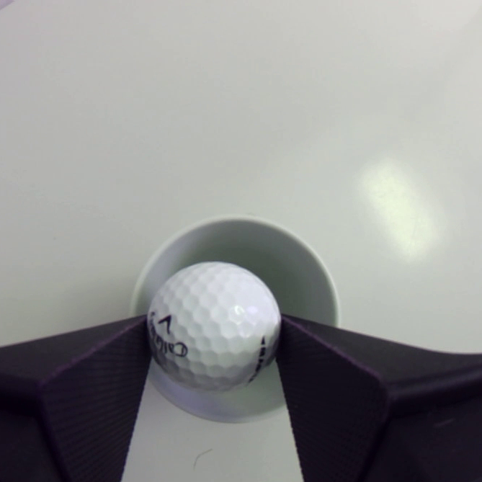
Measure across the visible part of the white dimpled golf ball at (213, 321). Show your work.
Actual size ≈ 4.8 cm
Endpoints: (213, 261), (213, 390)
Size in the image = 390 − 261 = 129 px
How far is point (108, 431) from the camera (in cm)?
8.1
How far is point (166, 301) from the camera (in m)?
0.116
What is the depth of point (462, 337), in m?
0.203
